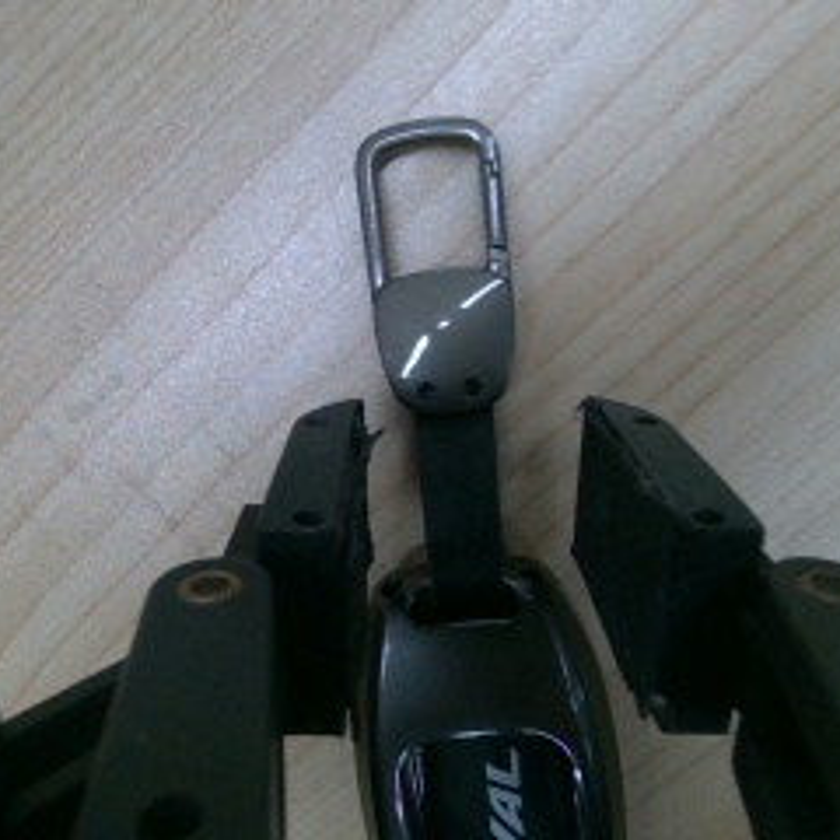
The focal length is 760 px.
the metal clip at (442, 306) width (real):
21 millimeters
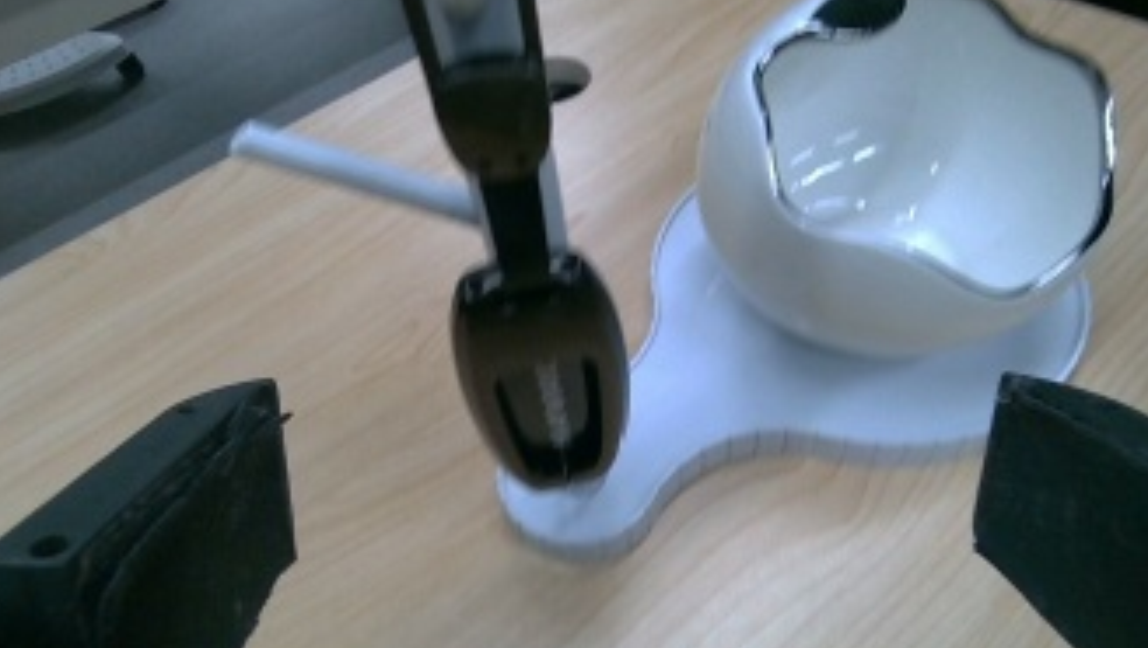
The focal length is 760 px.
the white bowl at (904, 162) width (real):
121 millimeters
